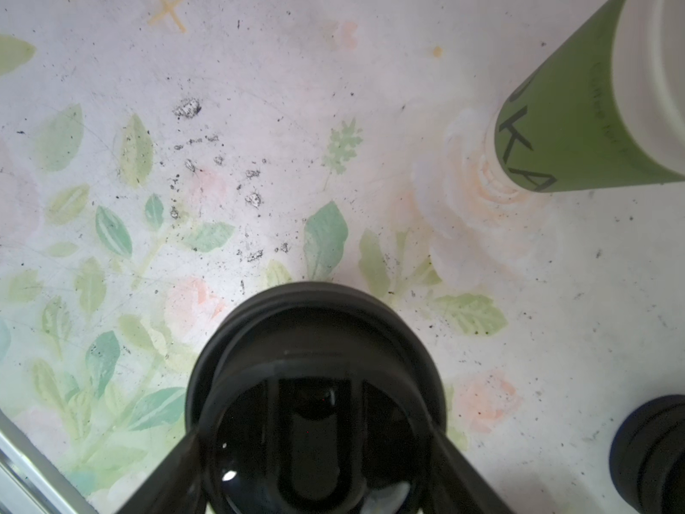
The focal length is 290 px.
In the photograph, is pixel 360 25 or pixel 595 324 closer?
pixel 360 25

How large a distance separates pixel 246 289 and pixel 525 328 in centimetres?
20.3

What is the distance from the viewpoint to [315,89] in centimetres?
19.6

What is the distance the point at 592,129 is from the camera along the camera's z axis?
12.9 cm

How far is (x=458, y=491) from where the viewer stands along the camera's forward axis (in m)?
0.067

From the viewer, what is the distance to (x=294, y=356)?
7.3 centimetres

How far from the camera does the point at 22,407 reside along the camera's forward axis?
18.6 centimetres

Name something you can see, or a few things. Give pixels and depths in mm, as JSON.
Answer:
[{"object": "black sip lid", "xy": [315, 356], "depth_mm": 74}]

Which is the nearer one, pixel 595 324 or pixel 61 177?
pixel 61 177

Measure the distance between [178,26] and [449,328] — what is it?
26.6 cm

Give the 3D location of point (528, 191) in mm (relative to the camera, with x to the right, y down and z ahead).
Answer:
(126, -41, 214)

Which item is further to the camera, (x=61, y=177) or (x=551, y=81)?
(x=61, y=177)

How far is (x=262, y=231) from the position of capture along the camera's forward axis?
19.7 cm

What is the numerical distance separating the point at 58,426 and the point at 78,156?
18.6cm

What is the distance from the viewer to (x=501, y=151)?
0.190m

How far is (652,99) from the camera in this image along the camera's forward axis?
0.104 metres

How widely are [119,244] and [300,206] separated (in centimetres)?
12.9

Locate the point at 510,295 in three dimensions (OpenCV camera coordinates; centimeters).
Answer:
(11.8, 2.6, 21.7)
